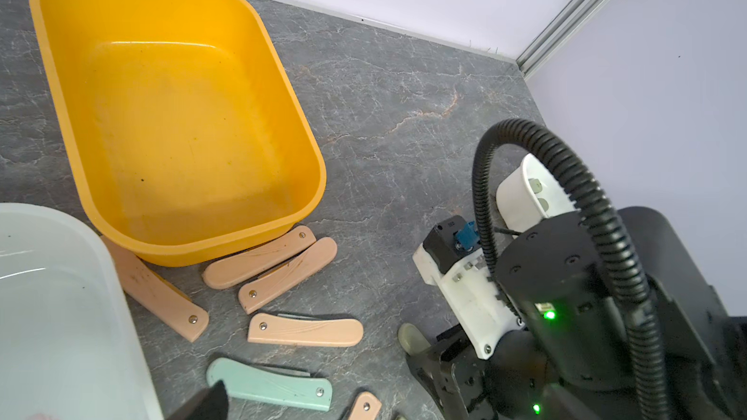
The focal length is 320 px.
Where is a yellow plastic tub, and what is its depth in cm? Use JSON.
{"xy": [189, 131], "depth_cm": 30.6}
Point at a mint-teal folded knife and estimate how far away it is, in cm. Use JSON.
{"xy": [268, 384], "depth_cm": 24.9}
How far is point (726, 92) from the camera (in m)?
0.474
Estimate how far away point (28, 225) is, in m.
0.189
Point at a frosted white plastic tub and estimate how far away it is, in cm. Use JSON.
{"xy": [10, 314], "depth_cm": 20.8}
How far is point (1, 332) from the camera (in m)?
0.203
